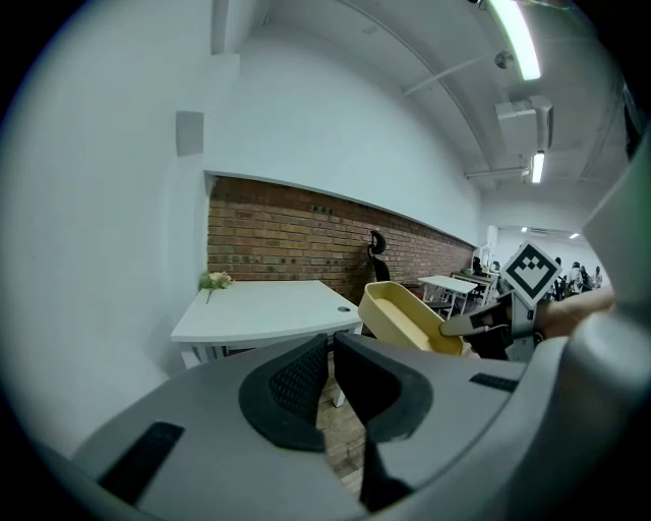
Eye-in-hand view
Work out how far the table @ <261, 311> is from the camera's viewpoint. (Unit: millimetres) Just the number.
622
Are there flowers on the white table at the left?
Yes, a small bunch of pale flowers is lying on it.
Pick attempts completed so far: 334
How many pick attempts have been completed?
So far, 334 pick attempts have been completed.
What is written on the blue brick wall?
The brick wall is reddish-brown rather than blue, and no writing can be seen on it.
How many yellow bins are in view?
Just one.
